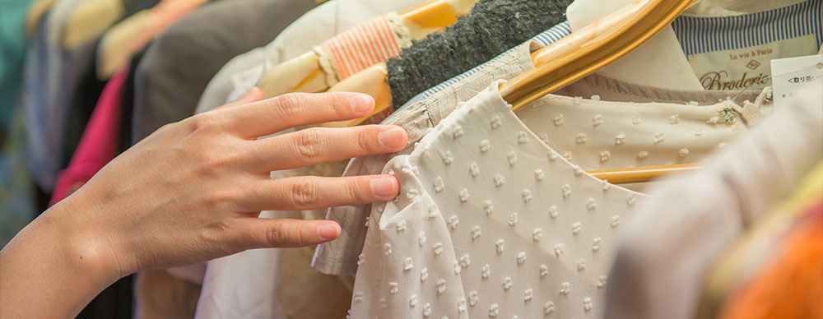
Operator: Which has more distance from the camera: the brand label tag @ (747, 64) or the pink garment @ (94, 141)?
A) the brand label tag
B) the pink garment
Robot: B
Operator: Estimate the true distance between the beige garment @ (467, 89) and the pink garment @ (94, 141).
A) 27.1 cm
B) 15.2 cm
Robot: A
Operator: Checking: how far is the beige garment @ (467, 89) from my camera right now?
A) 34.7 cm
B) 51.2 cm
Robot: A
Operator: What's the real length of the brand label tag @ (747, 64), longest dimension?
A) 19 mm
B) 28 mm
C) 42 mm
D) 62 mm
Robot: D
